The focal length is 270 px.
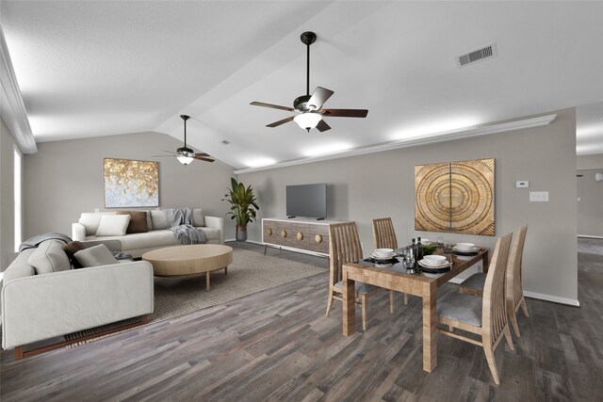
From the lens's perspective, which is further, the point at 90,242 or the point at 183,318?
the point at 90,242

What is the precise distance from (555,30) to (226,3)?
2651 millimetres

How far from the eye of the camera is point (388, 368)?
6.11 ft

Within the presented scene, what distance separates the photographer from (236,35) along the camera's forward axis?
2.45m

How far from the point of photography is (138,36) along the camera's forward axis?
214cm

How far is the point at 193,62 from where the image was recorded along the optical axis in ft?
9.29

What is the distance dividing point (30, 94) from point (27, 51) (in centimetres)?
105

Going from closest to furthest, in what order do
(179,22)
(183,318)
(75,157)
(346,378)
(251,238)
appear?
1. (346,378)
2. (179,22)
3. (183,318)
4. (75,157)
5. (251,238)

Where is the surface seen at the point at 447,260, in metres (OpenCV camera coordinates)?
(1.19, 0.48, 2.18)

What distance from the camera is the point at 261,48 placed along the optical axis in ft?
9.20

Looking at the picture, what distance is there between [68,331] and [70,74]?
91.0 inches

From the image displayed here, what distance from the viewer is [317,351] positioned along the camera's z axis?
208cm

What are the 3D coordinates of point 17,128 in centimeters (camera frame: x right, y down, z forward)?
(-342, -87, 322)

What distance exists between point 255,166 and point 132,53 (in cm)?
466

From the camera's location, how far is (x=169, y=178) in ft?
21.7

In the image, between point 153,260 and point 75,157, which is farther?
point 75,157

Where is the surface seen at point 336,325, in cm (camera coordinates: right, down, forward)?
(33, 116, 250)

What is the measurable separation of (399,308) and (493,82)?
2.60 metres

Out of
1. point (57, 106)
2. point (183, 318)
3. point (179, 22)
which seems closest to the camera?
point (179, 22)

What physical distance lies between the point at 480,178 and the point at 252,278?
3.41 metres

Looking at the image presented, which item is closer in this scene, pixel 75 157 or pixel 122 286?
pixel 122 286

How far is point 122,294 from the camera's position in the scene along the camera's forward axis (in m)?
2.42

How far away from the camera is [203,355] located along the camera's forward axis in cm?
205
